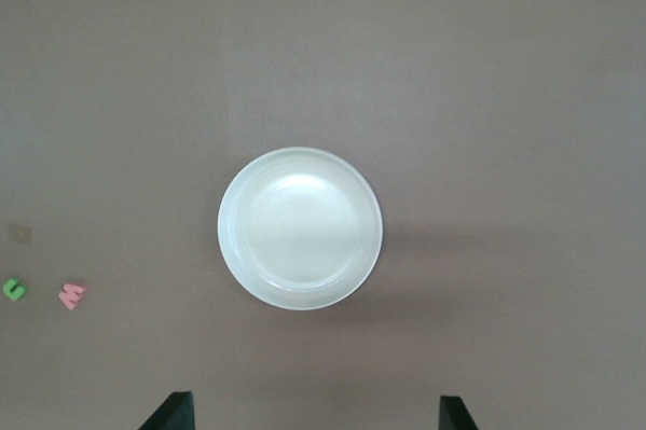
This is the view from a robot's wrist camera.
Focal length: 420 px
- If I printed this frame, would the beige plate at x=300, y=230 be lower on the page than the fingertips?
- no
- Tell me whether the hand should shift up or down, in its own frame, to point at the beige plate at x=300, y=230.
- up
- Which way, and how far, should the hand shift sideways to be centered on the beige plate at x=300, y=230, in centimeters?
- 4.5 centimeters to the left
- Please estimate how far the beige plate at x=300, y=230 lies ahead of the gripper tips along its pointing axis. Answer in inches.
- 14.5 inches
